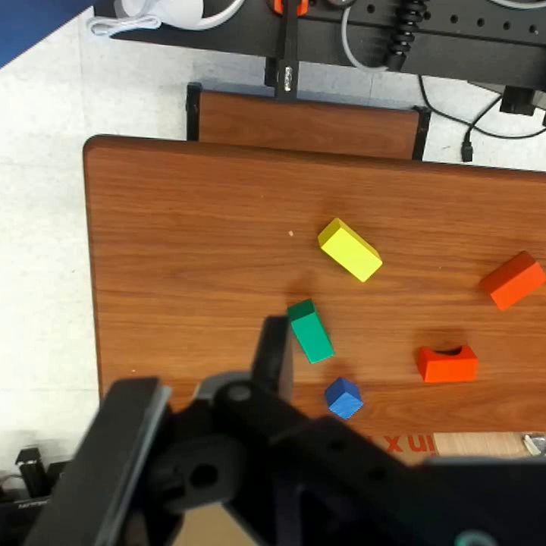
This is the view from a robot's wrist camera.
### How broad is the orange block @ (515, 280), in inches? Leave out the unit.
1.8

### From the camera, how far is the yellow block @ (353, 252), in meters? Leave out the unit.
0.560

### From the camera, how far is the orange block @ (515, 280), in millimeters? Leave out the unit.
613

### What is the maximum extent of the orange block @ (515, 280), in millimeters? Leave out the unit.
64

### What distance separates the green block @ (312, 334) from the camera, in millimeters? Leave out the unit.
568

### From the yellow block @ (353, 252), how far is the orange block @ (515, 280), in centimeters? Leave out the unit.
18.8

